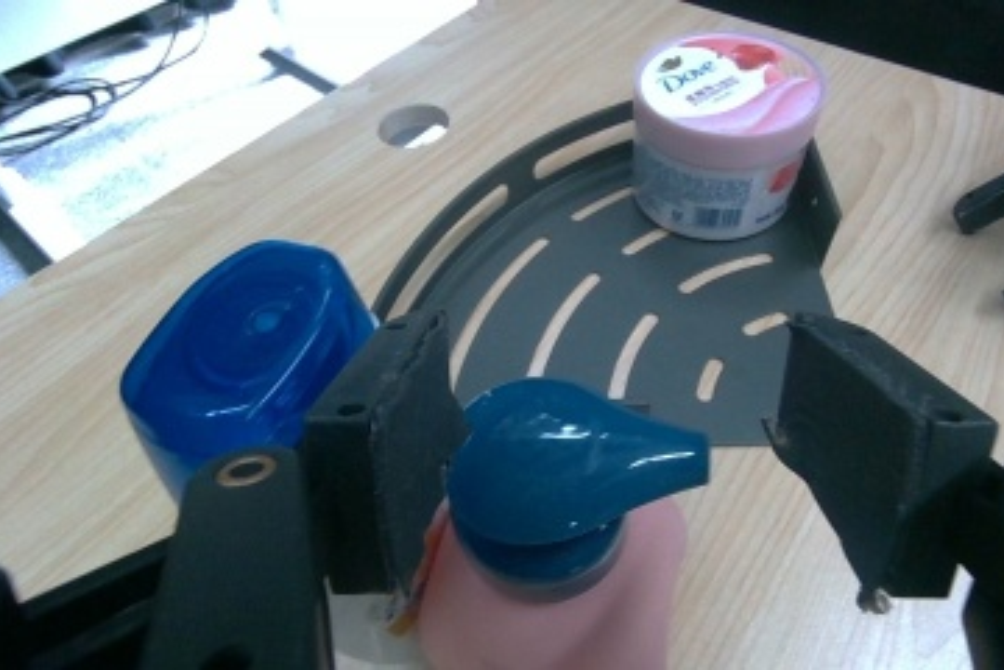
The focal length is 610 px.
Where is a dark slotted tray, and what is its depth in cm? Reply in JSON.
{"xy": [553, 272], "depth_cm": 33.1}
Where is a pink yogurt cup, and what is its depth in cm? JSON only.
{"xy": [729, 87], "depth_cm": 30.3}
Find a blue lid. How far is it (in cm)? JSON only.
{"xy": [235, 361], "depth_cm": 10.4}
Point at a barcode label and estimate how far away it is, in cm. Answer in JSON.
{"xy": [709, 216], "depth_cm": 32.1}
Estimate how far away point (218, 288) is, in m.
0.112
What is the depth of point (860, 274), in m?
0.318
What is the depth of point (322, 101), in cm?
44.7
